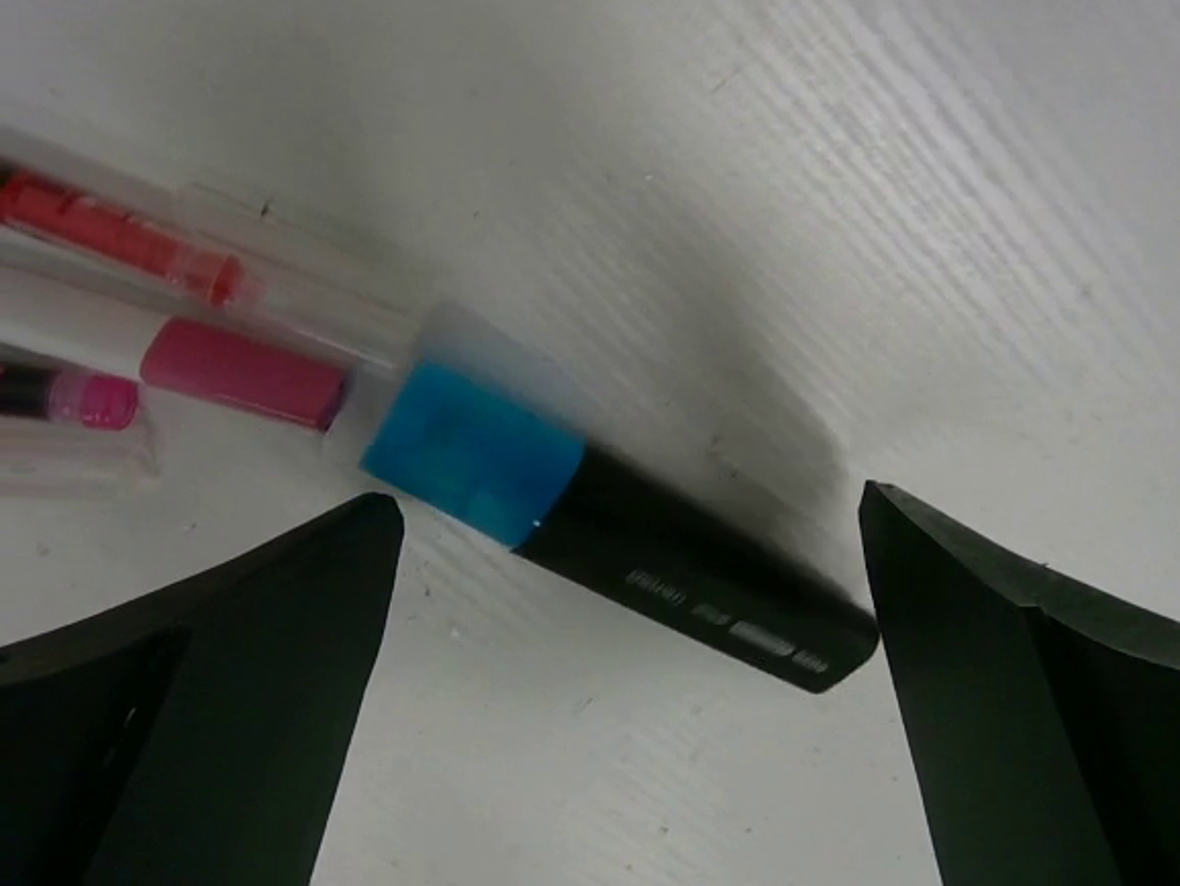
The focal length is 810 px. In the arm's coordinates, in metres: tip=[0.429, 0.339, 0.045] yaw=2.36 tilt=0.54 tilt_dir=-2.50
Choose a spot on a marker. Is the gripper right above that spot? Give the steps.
Marker: pixel (188, 356)
Going straight down, the gripper lands at: (628, 500)
Error right in the picture ≈ -0.075 m
Error up in the picture ≈ 0.030 m
Picture right, in the arm's axes = (cos(yaw), sin(yaw)) = (cos(2.36), sin(2.36)) = (-0.710, 0.704)
Picture up, in the arm's axes = (-sin(yaw), cos(yaw)) = (-0.704, -0.710)
Move = error right × picture right + error up × picture up = -0.075 × (-0.710, 0.704) + 0.030 × (-0.704, -0.710) = (0.032, -0.074) m
Goal = tip + move = (0.429, 0.339) + (0.032, -0.074) = (0.461, 0.265) m
Distance to move = √(0.032² + (-0.074)²) = 0.081 m
Lined up (within 0.02 m)? 0.081 ≥ 0.02, so no
